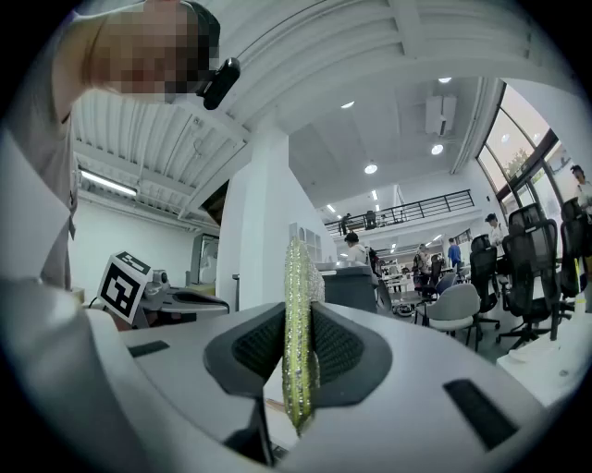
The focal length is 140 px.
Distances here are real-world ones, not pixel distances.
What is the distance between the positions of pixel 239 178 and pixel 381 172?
6.055 meters

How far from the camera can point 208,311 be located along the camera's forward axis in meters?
0.164

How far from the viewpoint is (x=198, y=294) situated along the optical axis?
8.23 inches

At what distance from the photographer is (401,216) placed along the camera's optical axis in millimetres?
5196

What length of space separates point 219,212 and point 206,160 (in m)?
1.237

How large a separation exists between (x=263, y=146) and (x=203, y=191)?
5.505 feet

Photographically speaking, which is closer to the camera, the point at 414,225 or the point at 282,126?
the point at 282,126

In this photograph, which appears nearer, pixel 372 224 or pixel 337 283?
pixel 337 283

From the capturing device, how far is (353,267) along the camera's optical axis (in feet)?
2.532

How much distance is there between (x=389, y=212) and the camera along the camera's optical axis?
565.7cm

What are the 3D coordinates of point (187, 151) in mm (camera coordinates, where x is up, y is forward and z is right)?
(1199, 1528, -1594)

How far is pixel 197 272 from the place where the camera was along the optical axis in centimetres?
189.9

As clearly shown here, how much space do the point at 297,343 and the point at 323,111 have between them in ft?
5.158

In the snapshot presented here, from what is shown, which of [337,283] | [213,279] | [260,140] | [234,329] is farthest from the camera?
[213,279]

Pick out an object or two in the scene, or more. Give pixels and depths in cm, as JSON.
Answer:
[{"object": "scrubber", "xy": [296, 277], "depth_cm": 10.1}]

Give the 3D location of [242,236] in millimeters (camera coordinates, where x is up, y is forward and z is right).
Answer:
(-6, 861, -354)

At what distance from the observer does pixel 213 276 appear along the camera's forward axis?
2.036 meters

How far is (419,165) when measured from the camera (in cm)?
458.5
